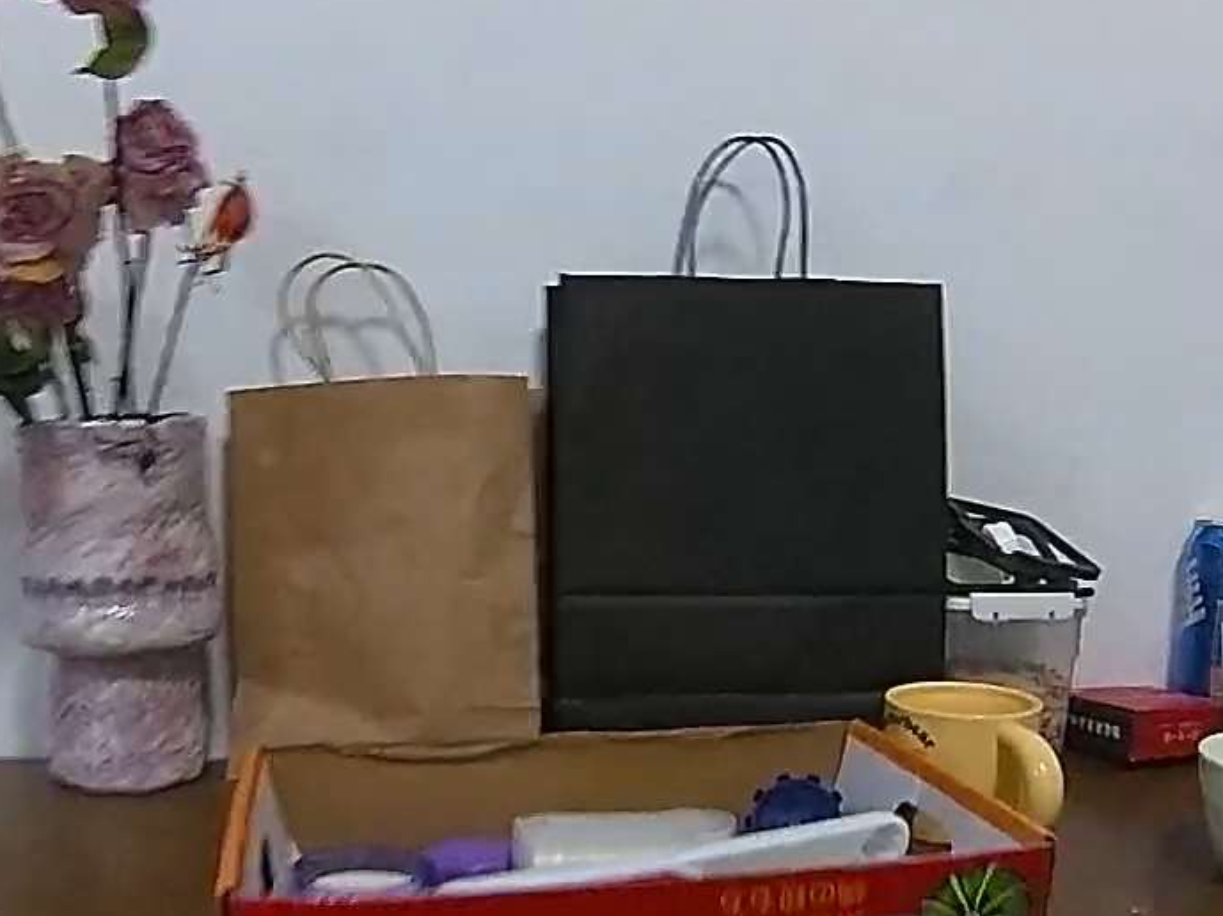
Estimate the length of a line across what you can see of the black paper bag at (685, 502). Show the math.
Real span ~ 26.0 cm
Endpoints: (545, 502), (946, 502)
Apparent span = 946 - 545 = 401 px
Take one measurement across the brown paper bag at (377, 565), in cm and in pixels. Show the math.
Real span ~ 21.2 cm
Endpoints: (228, 567), (539, 564)
Apparent span = sqrt((539 - 228)**2 + (567 - 564)**2) = 311 px
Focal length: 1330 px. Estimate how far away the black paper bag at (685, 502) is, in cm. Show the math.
Depth = focal length * real span / apparent span = 1330 * 26.0 / 401 = 86.2 cm
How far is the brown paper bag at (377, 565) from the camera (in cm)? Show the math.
Depth = focal length * real span / apparent span = 1330 * 21.2 / 311 = 90.7 cm
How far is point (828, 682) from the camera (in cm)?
82.2
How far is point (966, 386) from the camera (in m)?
0.911
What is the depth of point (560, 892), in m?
0.468
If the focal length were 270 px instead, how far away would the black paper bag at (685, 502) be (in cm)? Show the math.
Depth = focal length * real span / apparent span = 270 * 26.0 / 401 = 17.5 cm
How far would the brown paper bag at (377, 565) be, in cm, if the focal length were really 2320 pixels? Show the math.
Depth = focal length * real span / apparent span = 2320 * 21.2 / 311 = 158.1 cm
